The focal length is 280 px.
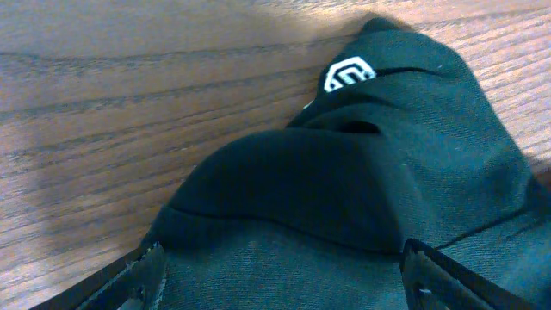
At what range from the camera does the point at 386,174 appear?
120mm

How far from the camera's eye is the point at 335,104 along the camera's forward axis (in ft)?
0.387

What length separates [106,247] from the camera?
10.6cm

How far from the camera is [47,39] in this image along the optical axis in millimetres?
97

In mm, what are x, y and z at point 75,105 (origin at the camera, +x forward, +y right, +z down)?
(100, -73, -18)

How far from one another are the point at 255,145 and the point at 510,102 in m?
0.141

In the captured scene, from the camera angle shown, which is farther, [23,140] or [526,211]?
[526,211]

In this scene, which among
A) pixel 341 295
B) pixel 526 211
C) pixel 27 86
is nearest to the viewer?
pixel 27 86

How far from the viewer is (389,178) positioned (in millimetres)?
120

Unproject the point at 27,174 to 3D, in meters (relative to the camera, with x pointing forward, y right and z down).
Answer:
(0.098, -0.089, 0.007)

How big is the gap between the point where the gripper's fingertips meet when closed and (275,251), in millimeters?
19

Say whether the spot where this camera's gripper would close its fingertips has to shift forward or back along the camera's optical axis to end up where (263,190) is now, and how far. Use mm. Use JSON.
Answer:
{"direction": "forward", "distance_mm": 18}

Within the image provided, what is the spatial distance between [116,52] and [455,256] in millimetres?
170

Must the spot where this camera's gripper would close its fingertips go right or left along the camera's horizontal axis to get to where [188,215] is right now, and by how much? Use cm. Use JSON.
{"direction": "left", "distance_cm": 3.4}

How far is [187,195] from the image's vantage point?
4.32 inches

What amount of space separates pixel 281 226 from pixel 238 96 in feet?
0.184

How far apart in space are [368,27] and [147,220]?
12.4 centimetres

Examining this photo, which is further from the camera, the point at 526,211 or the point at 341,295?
the point at 526,211

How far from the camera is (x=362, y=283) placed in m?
0.120

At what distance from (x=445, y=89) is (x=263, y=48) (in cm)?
8.4

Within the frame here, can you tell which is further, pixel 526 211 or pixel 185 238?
pixel 526 211

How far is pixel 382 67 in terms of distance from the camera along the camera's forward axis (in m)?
0.119

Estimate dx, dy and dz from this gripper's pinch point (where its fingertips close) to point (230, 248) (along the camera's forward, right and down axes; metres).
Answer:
(0.015, -0.018, 0.003)

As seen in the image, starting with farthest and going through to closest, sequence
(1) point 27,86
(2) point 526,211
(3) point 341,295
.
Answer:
(2) point 526,211 → (3) point 341,295 → (1) point 27,86

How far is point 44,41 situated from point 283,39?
8.7cm

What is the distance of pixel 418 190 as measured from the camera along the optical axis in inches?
4.95

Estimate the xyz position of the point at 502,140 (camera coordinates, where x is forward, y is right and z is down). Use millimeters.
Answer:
(138, 112, -7)
